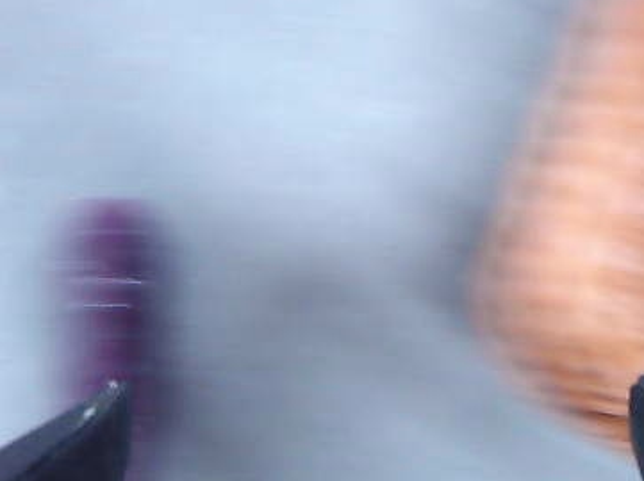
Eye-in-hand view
Along the camera's viewing axis, the eggplant @ (116,323) is 36 cm out.
Laterally, the eggplant @ (116,323) lies away from the gripper tips by 12 cm left.
